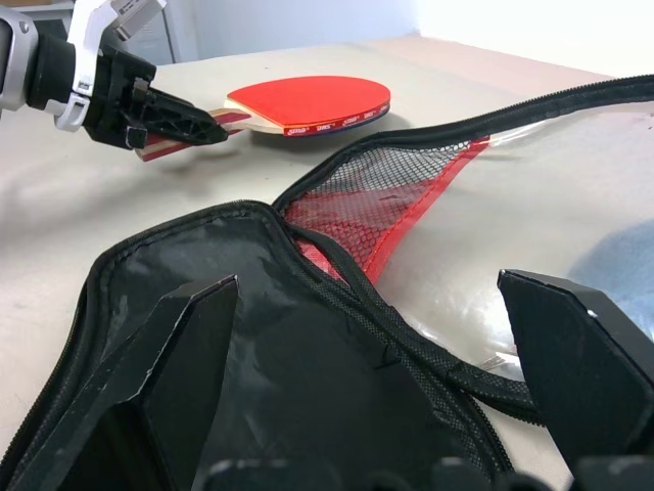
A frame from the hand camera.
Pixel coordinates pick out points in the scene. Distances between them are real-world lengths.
How far would I have to move to get from the point at (450,160) to the point at (312,110) in a straight line? A rough figure will do.
=> 15 centimetres.
Please determine whether the point at (440,389) is closer to the camera than the point at (312,110). (Y/N)
=> Y.
How far is it from the point at (238,364) over to the point at (96,63)? A rough figure will do.
=> 22 centimetres.
What is the depth separation between the point at (325,294) and the point at (450,160), the farther of the two? A rough figure will do.
=> 3 centimetres.
